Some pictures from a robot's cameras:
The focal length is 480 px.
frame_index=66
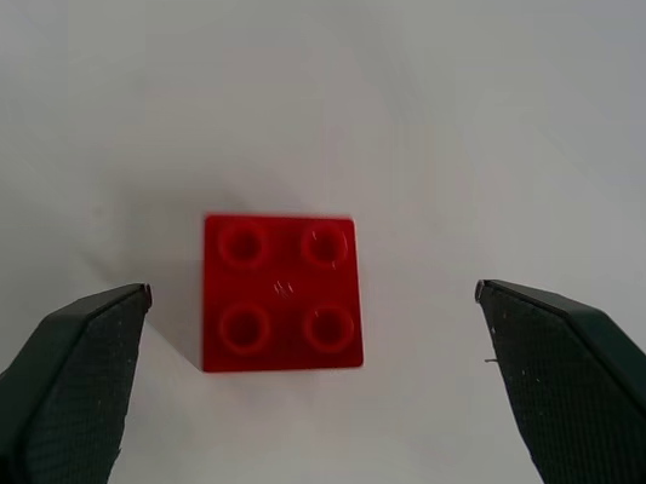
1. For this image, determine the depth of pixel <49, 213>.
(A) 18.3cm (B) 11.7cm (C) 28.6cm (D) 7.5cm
(B) 11.7cm
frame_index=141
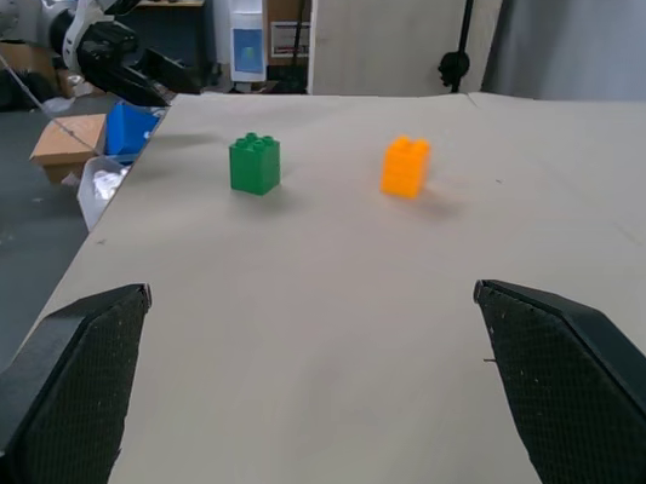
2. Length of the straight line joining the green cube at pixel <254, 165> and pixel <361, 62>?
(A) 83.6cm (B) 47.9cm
(A) 83.6cm
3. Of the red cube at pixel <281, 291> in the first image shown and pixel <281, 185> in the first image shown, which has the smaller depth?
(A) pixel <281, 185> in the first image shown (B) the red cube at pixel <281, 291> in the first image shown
(B) the red cube at pixel <281, 291> in the first image shown
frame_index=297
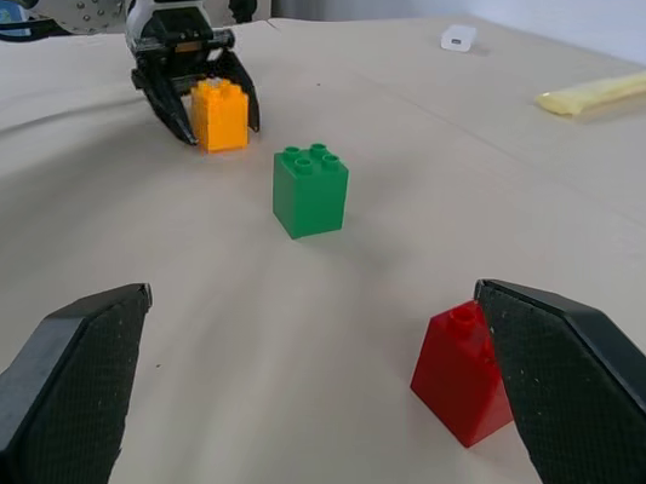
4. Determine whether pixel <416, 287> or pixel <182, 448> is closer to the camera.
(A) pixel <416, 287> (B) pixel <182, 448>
(B) pixel <182, 448>
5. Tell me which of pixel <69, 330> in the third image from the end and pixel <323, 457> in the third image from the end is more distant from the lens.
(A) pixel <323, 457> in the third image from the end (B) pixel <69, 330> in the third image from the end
(A) pixel <323, 457> in the third image from the end
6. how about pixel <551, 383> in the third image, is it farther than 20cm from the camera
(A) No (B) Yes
(A) No
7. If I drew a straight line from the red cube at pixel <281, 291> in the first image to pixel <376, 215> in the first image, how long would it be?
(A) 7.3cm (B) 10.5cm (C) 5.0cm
(C) 5.0cm
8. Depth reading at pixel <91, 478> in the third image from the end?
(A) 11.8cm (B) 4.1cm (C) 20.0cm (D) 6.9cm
(D) 6.9cm
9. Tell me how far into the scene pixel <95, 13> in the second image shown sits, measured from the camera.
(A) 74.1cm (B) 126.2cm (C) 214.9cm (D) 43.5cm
(D) 43.5cm
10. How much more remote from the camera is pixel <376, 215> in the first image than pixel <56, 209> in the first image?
2.1cm
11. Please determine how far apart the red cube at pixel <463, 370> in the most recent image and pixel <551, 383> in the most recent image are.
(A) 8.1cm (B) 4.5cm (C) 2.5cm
(A) 8.1cm
